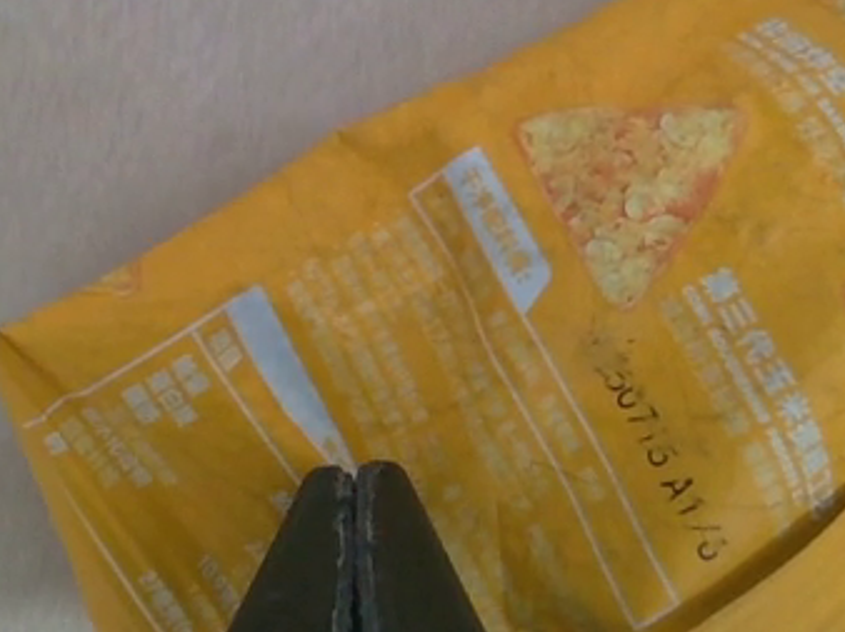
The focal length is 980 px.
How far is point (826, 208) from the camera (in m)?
0.098
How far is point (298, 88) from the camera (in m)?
0.106
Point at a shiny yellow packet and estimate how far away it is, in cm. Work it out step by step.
Position in the image: (643, 281)
Opposite edges: (497, 67), (794, 547)
Span in the image = √((794 − 497)² + (547 − 67)²) = 564 px
Physical span ≈ 5.9 cm
Distance = focal length × physical span / span in the image = 980 × 5.9 / 564 = 10.3 cm
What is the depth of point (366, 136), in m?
0.100
